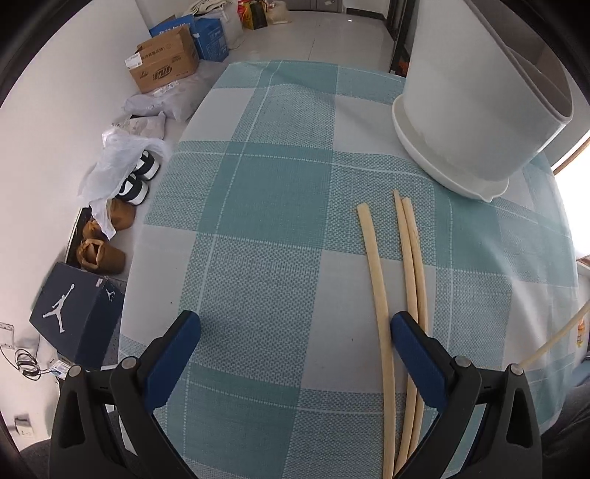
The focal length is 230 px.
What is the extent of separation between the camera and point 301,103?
0.507ft

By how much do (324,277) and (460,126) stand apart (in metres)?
0.113

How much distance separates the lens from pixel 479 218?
0.122 m

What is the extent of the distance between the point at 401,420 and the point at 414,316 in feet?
0.201

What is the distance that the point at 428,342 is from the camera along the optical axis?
0.077m

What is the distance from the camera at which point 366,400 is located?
0.316ft

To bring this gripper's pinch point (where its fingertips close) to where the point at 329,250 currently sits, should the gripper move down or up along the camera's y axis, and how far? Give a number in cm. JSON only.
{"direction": "up", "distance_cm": 3.6}

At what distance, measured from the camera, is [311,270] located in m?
0.118

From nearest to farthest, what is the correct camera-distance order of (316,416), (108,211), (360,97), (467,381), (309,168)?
(467,381), (316,416), (309,168), (360,97), (108,211)

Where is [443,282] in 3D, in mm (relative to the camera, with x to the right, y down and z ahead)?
(88, 18, 113)

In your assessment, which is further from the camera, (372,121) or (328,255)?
(372,121)

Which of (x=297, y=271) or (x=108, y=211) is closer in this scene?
(x=297, y=271)

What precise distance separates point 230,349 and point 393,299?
8.9 centimetres

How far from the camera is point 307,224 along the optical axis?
0.125m

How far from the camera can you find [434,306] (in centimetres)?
10.9

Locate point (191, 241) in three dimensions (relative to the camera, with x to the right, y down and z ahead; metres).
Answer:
(-0.060, -0.006, 0.123)

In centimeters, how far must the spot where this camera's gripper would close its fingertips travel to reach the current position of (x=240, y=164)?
9.8

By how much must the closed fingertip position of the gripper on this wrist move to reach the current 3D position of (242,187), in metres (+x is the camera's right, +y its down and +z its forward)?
(-0.032, -0.075, 0.002)

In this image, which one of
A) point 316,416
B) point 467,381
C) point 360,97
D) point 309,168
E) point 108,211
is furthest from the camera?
point 108,211

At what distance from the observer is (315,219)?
126 mm

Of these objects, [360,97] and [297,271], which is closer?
[297,271]

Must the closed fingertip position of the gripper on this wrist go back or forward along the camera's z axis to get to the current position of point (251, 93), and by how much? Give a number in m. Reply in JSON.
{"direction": "forward", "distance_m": 0.030}

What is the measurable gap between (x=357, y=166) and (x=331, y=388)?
131 mm

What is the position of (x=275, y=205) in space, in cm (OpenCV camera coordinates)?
(-1.1, -2.7, 12.9)

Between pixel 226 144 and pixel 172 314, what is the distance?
117mm

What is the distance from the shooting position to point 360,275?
0.116 metres

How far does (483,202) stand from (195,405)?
236 mm
